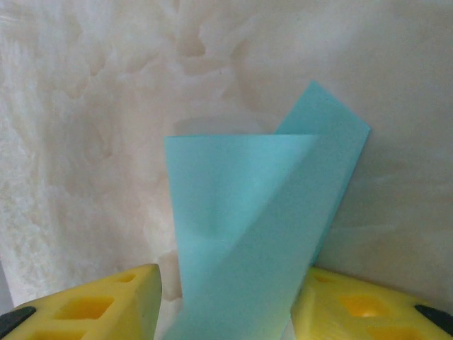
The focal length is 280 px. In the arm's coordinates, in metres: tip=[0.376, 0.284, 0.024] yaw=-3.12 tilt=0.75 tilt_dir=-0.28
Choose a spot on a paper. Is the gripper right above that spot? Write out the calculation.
Paper: pixel (255, 198)
Going straight down, the gripper lands at: (228, 278)
Error right in the image ≈ 0.010 m
Error up in the image ≈ 0.030 m
Image right, in the arm's axes = (cos(yaw), sin(yaw)) = (cos(-3.12), sin(-3.12)) = (-1.000, -0.022)
Image up, in the arm's axes = (-sin(yaw), cos(yaw)) = (0.022, -1.000)
Move = error right × image right + error up × image up = 0.010 × (-1.000, -0.022) + 0.030 × (0.022, -1.000) = (-0.009, -0.030) m
Goal = tip + move = (0.376, 0.284) + (-0.009, -0.030) = (0.367, 0.254) m
Length of the move = √((-0.009)² + (-0.030)²) = 0.031 m
Lined up (within 0.02 m)? 0.031 ≥ 0.02, so no
